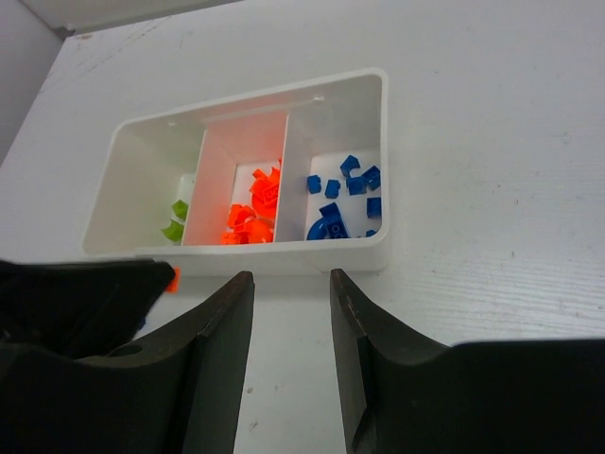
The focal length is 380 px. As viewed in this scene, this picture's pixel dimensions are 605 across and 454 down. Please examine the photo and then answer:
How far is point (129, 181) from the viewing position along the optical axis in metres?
0.372

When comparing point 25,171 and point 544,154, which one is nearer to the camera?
point 544,154

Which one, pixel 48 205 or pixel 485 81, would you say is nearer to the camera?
pixel 485 81

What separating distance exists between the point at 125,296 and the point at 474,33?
15.45 inches

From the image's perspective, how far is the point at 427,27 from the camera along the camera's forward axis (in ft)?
1.291

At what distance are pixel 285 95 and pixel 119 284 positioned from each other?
19.5 cm

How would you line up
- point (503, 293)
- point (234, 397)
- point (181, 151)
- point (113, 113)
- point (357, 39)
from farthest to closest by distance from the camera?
point (113, 113)
point (357, 39)
point (181, 151)
point (503, 293)
point (234, 397)

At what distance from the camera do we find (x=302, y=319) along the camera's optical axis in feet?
1.066

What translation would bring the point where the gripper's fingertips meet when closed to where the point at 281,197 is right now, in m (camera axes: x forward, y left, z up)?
(0.150, 0.013, 0.045)

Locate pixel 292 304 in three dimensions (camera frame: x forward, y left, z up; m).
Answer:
(0.333, 0.010, -0.066)

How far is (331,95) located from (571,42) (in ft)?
0.748

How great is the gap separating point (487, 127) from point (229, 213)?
0.257m

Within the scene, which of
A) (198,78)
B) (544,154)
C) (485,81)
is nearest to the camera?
(544,154)

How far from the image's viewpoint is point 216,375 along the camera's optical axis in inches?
3.48

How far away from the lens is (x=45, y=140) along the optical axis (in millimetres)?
578

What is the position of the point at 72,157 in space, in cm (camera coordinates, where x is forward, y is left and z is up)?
(53.5, 33.5, 10.4)

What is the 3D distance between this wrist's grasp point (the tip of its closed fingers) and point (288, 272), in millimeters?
185

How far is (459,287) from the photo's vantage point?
290 mm

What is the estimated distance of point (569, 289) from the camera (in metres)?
0.263

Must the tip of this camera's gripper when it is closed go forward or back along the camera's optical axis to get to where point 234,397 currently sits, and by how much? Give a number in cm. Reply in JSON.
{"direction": "back", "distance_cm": 4.0}

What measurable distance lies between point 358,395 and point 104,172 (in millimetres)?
350

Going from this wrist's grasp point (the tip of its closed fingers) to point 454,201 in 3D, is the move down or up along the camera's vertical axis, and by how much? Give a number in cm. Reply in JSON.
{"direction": "up", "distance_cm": 4.3}

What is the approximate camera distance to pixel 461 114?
343 millimetres

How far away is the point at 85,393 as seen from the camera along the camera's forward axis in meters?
0.042

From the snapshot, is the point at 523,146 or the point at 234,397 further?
the point at 523,146

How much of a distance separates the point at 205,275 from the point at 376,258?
0.180 metres

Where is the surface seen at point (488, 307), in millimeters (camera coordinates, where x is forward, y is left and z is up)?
(277, -137, -58)
